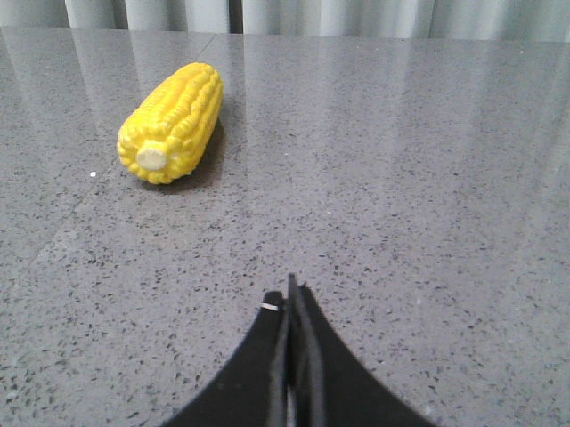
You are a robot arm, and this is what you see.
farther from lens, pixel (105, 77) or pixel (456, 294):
pixel (105, 77)
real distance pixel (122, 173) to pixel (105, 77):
8.7 in
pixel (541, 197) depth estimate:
10.9 in
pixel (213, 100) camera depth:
12.7 in
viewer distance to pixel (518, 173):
11.9 in
